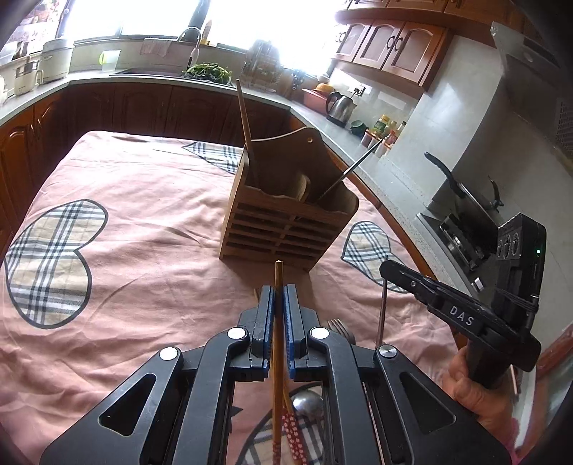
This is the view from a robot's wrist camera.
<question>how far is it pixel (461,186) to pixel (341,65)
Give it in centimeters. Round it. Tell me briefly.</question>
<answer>The segment joining pixel (461,186) and pixel (341,65) has a length of 169 cm.</answer>
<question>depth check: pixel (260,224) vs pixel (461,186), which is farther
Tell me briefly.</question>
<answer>Between pixel (260,224) and pixel (461,186), the one lying at greater depth is pixel (461,186).</answer>
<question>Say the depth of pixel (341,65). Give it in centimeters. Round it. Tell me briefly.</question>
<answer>The distance between the lens and pixel (341,65) is 152 cm.</answer>
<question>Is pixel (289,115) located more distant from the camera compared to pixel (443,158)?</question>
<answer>yes</answer>
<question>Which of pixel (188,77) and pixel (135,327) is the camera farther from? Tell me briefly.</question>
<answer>Looking at pixel (188,77) and pixel (135,327), the one further back is pixel (188,77).</answer>
